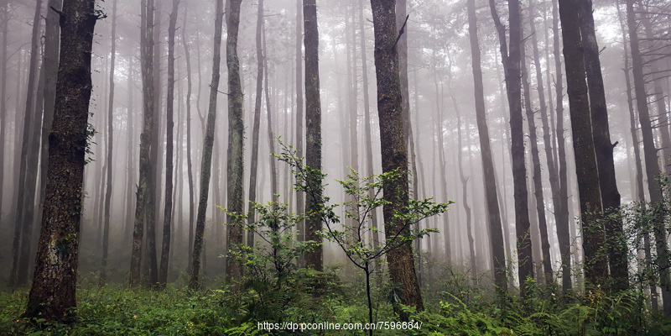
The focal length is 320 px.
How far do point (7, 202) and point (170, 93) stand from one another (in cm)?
2853

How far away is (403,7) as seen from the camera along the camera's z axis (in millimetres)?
14484

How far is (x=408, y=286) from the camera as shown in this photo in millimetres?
5008

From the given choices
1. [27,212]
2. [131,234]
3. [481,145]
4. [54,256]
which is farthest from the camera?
[131,234]

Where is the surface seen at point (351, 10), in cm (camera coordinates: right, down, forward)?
(122, -1175, 2356)

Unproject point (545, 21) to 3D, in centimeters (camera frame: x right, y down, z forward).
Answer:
(1326, -924, 1991)

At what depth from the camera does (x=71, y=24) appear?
581 centimetres

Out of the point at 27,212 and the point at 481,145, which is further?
the point at 481,145

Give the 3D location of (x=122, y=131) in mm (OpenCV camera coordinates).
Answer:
(-28716, -4928, 42594)

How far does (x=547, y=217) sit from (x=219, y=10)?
4995 centimetres

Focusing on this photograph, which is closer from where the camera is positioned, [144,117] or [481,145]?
[144,117]

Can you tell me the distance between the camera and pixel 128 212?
2184cm

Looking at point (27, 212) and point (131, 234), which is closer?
point (27, 212)

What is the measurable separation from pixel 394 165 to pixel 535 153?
1067 centimetres

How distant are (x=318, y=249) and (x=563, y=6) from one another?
8171 mm

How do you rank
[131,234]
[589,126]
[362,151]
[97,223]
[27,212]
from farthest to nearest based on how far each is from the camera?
[362,151] > [97,223] > [131,234] > [27,212] > [589,126]

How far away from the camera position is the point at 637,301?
4.23 m

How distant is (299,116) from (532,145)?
1262 cm

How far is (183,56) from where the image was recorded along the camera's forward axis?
26891mm

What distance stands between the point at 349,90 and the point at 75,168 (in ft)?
72.4

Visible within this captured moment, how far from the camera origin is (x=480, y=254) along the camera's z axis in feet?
102

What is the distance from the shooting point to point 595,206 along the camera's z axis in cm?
663

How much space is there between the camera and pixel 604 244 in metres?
6.09
